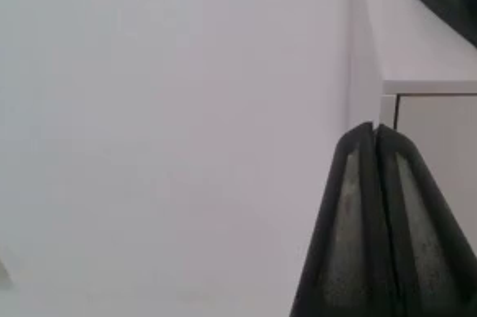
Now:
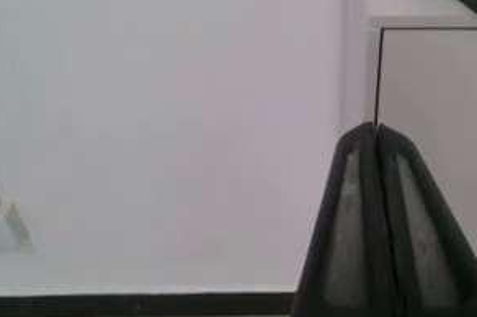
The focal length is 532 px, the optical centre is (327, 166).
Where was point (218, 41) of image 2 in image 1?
[209, 75]
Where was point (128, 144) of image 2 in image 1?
[111, 182]
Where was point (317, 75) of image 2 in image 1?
[318, 112]
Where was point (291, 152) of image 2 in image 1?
[289, 191]
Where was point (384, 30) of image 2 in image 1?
[401, 95]
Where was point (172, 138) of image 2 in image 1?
[159, 176]
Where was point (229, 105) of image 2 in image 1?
[222, 142]
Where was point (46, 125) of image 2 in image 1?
[22, 161]
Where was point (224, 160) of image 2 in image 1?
[216, 199]
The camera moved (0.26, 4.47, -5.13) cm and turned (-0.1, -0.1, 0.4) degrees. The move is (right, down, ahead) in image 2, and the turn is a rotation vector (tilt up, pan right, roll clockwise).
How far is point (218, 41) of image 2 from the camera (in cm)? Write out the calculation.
In image 1: (209, 75)
Lens distortion: small
Corrected for the turn = (209, 75) rotated by (0.1, 0.1, -0.4) degrees = (209, 75)
Parallax in y = 75 − 41 = 34 px
Pixels from centre = 75 − 166 = -91 px
Depth = (focal length × move down − pixels from centre × move ahead) / parallax = (532 × 4.47 − (-91) × (-5.13)) / 34 = (2378.04 − 466.83) / 34 = 1911.21 / 34 = 56.2 cm
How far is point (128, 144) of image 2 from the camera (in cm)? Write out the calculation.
In image 1: (111, 182)
Lens distortion: small
Corrected for the turn = (111, 182) rotated by (0.1, 0.1, -0.4) degrees = (112, 183)
Parallax in y = 183 − 144 = 39 px
Pixels from centre = 183 − 166 = 17 px
Depth = (focal length × move down − pixels from centre × move ahead) / parallax = (532 × 4.47 − 17 × (-5.13)) / 39 = (2378.04 − (-87.21)) / 39 = 2465.25 / 39 = 63.2 cm
